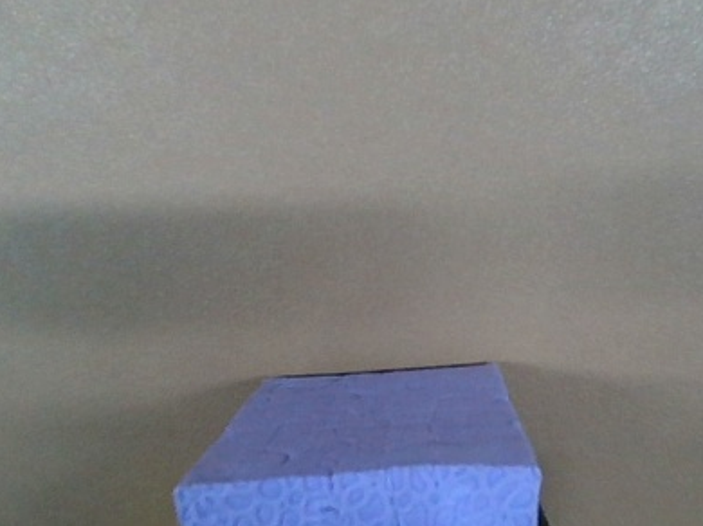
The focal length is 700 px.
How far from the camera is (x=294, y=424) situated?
0.147 metres

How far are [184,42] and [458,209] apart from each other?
7.7 centimetres

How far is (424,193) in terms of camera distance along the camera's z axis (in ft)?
0.561

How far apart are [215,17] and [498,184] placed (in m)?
0.079

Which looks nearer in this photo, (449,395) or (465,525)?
(465,525)

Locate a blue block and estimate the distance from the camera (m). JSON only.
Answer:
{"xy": [357, 480], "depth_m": 0.118}

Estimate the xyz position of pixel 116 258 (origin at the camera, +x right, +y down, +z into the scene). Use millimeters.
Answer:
(-59, -1, 184)

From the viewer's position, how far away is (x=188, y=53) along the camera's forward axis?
17.1cm

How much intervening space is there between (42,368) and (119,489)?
39mm

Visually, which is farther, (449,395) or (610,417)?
(610,417)

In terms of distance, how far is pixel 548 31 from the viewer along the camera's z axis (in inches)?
6.28

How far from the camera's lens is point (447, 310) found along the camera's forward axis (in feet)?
0.577

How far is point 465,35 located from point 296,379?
0.096 meters

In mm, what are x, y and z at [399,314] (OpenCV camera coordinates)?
(12, 13, 178)

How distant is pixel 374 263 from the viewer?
0.176 m

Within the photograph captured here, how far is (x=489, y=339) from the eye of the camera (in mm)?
176

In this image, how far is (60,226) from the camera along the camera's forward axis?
184 mm

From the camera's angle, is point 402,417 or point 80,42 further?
point 80,42
